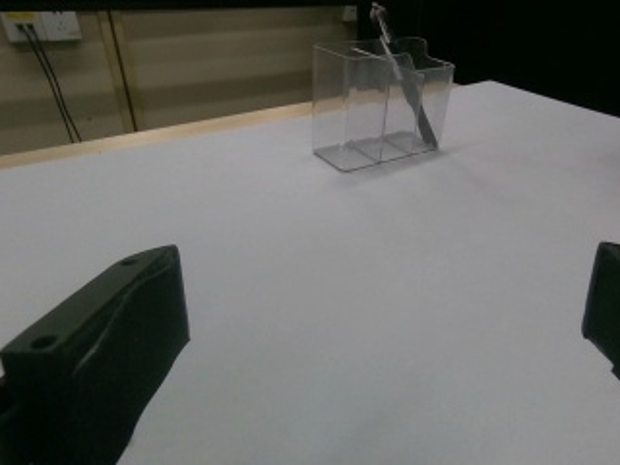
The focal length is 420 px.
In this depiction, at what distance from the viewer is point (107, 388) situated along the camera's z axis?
2.77 inches

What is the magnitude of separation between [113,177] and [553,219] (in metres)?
0.366

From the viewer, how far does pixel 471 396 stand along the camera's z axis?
19.1 centimetres

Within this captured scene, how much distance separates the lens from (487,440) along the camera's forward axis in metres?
0.174

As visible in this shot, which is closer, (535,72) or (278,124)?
(278,124)

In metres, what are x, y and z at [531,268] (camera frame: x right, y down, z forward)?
(0.150, 0.024, 0.272)

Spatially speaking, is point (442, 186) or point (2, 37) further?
point (2, 37)

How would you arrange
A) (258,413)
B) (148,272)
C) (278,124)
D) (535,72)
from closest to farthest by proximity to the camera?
(148,272), (258,413), (278,124), (535,72)

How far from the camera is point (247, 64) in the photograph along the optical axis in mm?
1597

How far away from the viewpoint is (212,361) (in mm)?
209

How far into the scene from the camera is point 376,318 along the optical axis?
234 millimetres

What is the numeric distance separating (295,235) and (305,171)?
0.102m

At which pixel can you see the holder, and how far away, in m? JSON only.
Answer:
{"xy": [378, 101], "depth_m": 0.360}

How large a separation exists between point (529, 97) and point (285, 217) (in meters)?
0.492

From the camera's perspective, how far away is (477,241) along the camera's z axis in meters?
0.296

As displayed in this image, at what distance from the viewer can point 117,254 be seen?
0.280 meters

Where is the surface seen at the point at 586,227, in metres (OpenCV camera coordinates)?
(0.217, -0.004, 0.313)

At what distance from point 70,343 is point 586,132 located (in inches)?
22.97
